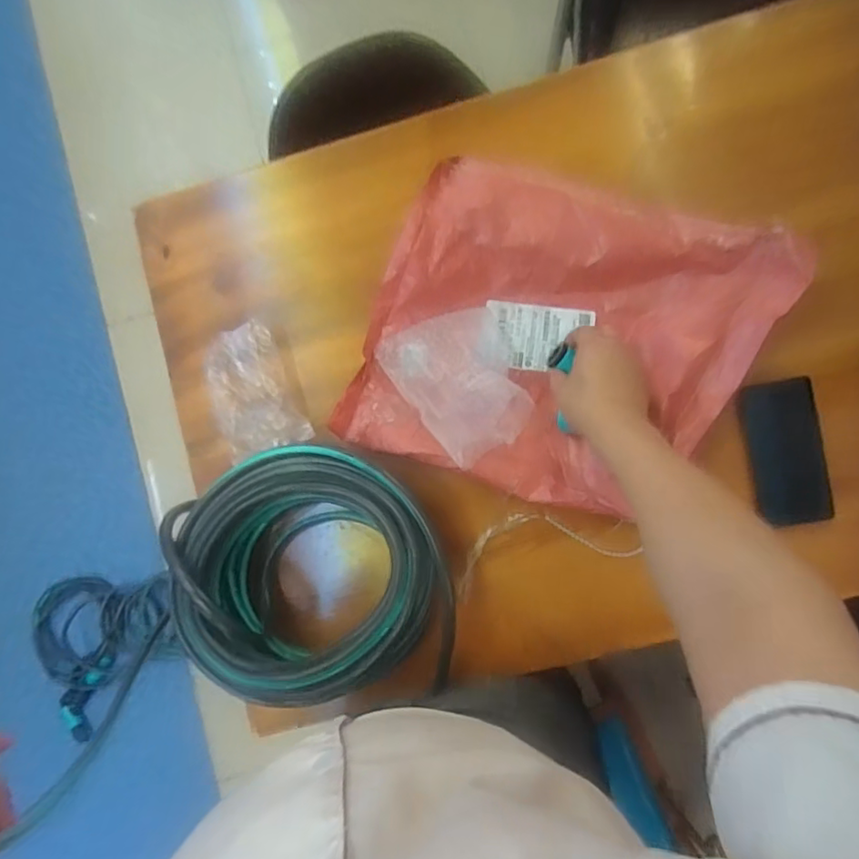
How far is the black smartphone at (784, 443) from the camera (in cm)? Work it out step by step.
Opposite edges: (771, 381), (799, 525)
Actual size across the view ~ 16.9 cm
Size in pixels = sqrt((799 - 771)**2 + (525 - 381)**2) = 147 px
Focal length ~ 600 px
Depth = focal length * actual size / size in pixels = 600 * 16.9 / 147 = 69.0 cm
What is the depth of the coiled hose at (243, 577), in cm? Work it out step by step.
Opposite edges: (167, 572), (449, 574)
Actual size across the view ~ 31.2 cm
Size in pixels = sqrt((449 - 167)**2 + (574 - 572)**2) = 282 px
Depth = focal length * actual size / size in pixels = 600 * 31.2 / 282 = 66.4 cm
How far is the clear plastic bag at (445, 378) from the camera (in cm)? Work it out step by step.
Opposite edges: (423, 320), (499, 446)
Actual size across the view ~ 16.5 cm
Size in pixels = sqrt((499 - 423)**2 + (446 - 320)**2) = 147 px
Depth = focal length * actual size / size in pixels = 600 * 16.5 / 147 = 67.3 cm
